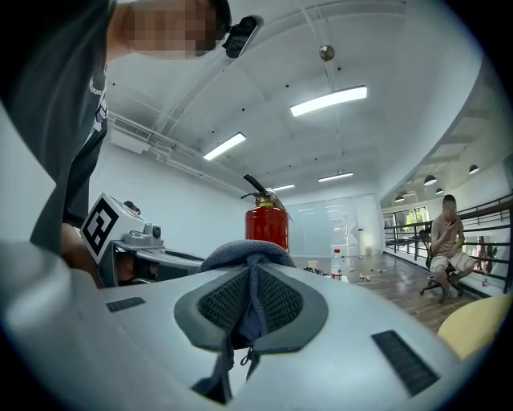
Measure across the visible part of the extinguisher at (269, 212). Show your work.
Actual size ≈ 11.7 cm
Edge pixels: (246, 212), (287, 213)
Apparent size = √((287 − 246)² + (213 − 212)²) = 41 px
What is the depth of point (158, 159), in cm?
258.5
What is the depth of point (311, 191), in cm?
524.1
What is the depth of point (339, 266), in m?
0.559
